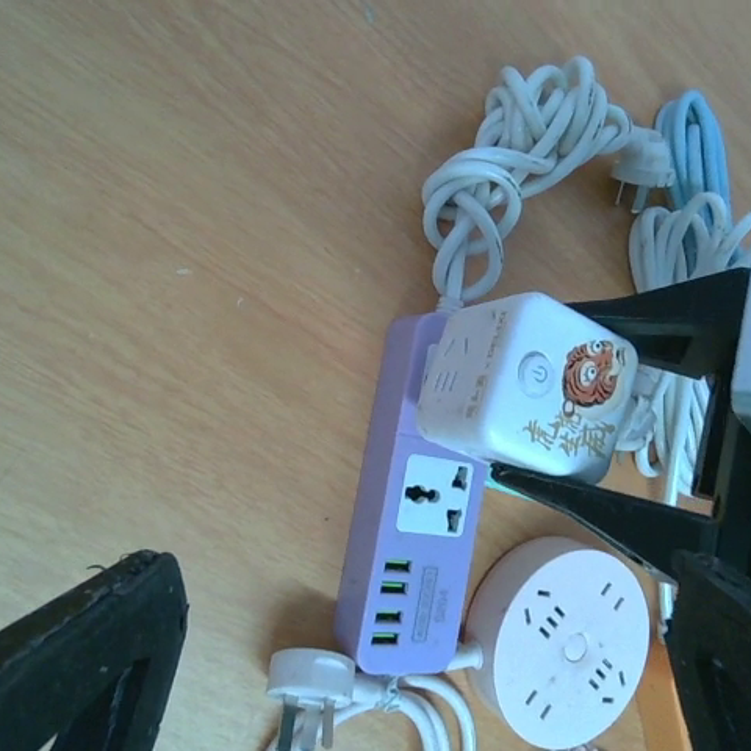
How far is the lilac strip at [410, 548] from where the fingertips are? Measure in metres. About 0.177 m from the lilac strip at [410, 548].
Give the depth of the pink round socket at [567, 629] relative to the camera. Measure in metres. Roughly 0.307 m from the viewpoint.
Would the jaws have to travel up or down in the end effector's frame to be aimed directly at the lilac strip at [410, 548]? You'd move down.
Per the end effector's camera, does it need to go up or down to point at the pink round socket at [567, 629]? Looks like down.
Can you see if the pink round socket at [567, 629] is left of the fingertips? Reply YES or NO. NO
